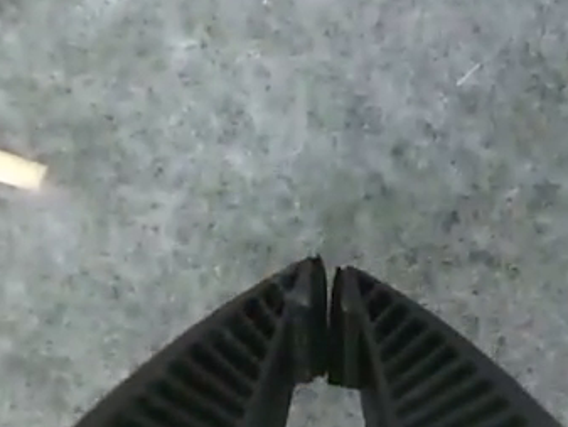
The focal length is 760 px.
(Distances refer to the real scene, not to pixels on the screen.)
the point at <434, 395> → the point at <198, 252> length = 5.2 cm
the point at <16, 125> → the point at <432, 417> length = 8.0 cm
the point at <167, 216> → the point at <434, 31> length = 5.6 cm
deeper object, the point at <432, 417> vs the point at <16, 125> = The point at <16, 125>
